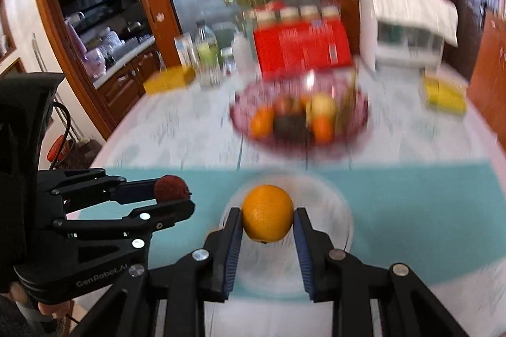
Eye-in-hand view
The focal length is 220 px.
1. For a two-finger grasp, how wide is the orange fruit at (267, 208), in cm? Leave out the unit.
2.8
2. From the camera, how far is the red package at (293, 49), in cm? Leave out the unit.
54.9
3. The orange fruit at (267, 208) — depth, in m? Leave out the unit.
0.113
